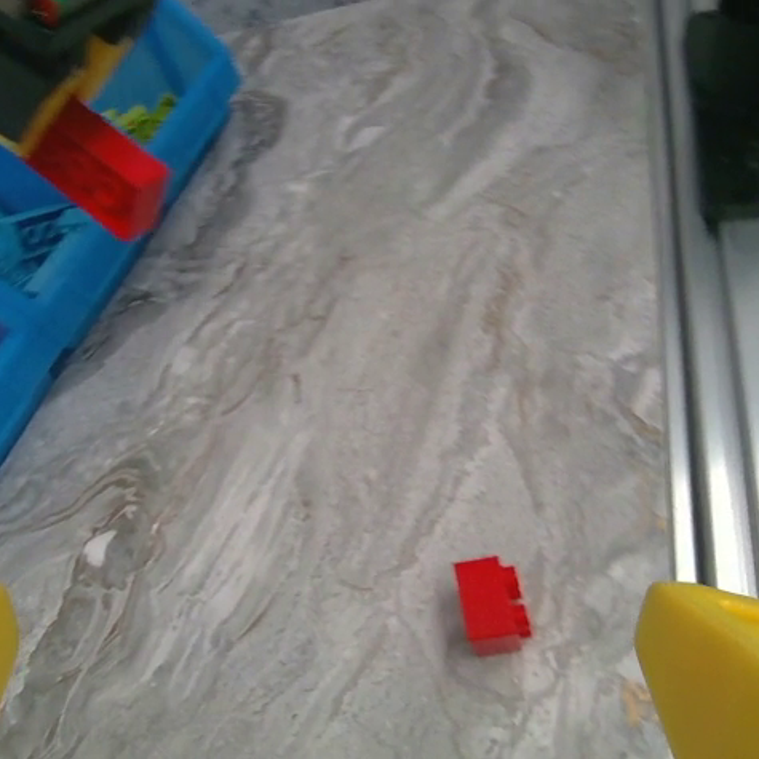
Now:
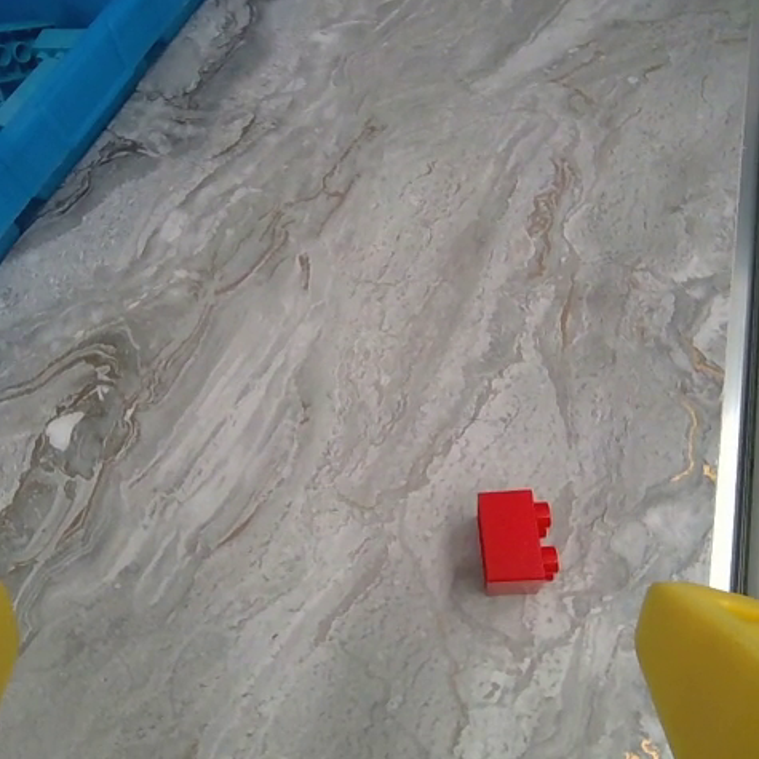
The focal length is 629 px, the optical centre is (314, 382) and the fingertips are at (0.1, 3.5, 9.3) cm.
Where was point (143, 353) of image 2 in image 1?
[163, 473]
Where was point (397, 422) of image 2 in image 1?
[386, 510]
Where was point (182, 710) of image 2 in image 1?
out of view
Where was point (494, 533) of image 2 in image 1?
[470, 598]
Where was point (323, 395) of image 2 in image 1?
[320, 493]
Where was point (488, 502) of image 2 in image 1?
[462, 571]
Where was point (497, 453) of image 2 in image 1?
[475, 527]
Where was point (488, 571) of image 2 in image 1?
[469, 632]
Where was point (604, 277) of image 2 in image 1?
[552, 363]
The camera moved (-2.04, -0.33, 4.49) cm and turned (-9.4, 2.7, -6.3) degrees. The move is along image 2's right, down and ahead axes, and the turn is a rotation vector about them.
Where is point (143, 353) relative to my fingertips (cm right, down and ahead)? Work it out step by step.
Same point in image 1: (163, 473)
Lens distortion: small
With the camera's turn undone = (163, 473) rotated by (9.4, -2.7, 6.3) degrees = (129, 351)
Disparity in x = 129 - 143 = -14 px
Pixels from centre = 129 - 314 = -185 px
Depth = (focal length * move right - pixels from centre * move ahead) / disparity = (629 * (-2.04) - (-185) * 4.49) / (-14) = (-1283.16 - (-830.65)) / (-14) = -452.51 / (-14) = 32.3 cm
Right of the camera = (x - centre x) * depth / focal length = (143 - 314) * 32.3 / 629 = -8.8 cm
Down from the camera = (y - centre y) * depth / focal length = (353 - 382) * 32.3 / 629 = -1.5 cm
Offset = (right, down, depth) - fingertips = (-8.8, -1.5, 32.3) - (0.1, 3.5, 9.3) = (-8.9, -5.0, 23.0) cm
Between the fingers? no
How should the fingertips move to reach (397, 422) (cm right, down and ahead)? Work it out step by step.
Same point in image 1: (386, 510)
Lens distortion: small
With the camera's turn undone = (386, 510) rotated by (9.4, -2.7, 6.3) degrees = (346, 410)
Disparity in x = 346 - 397 = -51 px
Pixels from centre = 346 - 314 = 32 px
Depth = (focal length * move right - pixels from centre * move ahead) / disparity = (629 * (-2.04) - 32 * 4.49) / (-51) = (-1283.16 - 143.68) / (-51) = -1426.84 / (-51) = 28.0 cm
Right of the camera = (x - centre x) * depth / focal length = (397 - 314) * 28.0 / 629 = 3.7 cm
Down from the camera = (y - centre y) * depth / focal length = (422 - 382) * 28.0 / 629 = 1.8 cm
Offset = (right, down, depth) - fingertips = (3.7, 1.8, 28.0) - (0.1, 3.5, 9.3) = (3.6, -1.7, 18.7) cm
Between the fingers? no
